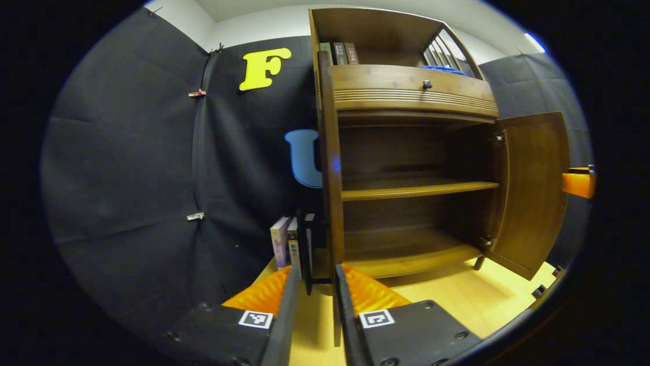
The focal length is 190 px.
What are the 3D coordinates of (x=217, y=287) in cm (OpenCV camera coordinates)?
(-61.6, 71.0, 78.9)

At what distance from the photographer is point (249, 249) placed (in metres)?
0.930

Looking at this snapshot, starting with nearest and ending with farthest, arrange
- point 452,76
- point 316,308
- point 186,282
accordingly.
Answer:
1. point 452,76
2. point 316,308
3. point 186,282

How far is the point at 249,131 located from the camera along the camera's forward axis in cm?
84.4

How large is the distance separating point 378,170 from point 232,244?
2.933 feet

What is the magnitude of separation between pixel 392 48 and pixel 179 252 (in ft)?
5.182

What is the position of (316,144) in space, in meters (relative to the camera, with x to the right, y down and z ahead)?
(-0.041, -0.208, 0.870)

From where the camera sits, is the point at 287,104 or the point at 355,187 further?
the point at 287,104

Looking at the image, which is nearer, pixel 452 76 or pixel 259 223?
pixel 452 76

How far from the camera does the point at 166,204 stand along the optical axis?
579mm

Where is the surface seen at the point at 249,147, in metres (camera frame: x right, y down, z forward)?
(-0.379, -0.200, 0.857)

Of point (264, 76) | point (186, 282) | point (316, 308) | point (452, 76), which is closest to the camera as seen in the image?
point (452, 76)

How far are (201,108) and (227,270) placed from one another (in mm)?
1070

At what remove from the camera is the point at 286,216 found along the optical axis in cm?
92.0

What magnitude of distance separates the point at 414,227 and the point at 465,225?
270 millimetres

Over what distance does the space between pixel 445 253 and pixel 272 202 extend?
82.4 cm

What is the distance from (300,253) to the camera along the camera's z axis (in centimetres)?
60.3

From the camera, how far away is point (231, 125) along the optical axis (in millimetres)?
827

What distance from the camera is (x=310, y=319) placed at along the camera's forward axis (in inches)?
16.34

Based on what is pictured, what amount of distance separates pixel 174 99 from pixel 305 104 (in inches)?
26.67

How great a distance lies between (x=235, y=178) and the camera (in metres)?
0.871

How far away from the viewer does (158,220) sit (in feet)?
1.705

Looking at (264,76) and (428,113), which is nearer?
(428,113)
